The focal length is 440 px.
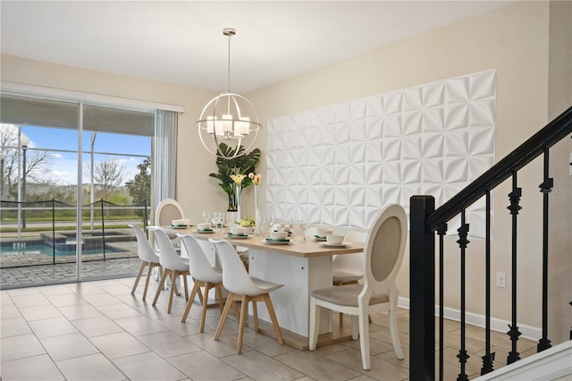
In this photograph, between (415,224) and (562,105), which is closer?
(415,224)

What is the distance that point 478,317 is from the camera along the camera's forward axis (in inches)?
155

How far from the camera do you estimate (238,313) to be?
3.67 metres

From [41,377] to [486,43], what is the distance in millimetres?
4319

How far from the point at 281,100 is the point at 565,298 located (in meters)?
4.43

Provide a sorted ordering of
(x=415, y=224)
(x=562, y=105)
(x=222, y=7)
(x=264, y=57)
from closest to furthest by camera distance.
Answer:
(x=415, y=224), (x=562, y=105), (x=222, y=7), (x=264, y=57)

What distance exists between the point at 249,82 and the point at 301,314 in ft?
13.2

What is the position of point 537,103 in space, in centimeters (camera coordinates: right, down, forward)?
(205, -71, 358)

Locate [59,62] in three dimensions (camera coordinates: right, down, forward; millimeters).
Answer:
(-2865, -1622, 5562)

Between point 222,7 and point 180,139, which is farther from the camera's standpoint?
point 180,139

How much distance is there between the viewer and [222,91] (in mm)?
7086

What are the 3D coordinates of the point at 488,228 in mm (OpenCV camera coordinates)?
(768, 144, 1668)

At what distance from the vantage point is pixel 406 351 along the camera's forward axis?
3238 mm

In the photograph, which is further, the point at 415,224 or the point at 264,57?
the point at 264,57

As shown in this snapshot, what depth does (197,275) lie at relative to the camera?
12.2 feet

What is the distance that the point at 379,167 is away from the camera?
4.83 metres

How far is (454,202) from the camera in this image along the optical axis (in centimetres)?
169

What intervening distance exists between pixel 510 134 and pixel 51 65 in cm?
535

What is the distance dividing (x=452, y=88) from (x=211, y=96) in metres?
3.99

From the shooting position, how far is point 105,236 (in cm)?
611

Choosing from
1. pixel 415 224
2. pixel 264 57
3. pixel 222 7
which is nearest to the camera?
pixel 415 224

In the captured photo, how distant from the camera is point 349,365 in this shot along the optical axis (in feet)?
9.66

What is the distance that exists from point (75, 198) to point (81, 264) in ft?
2.91
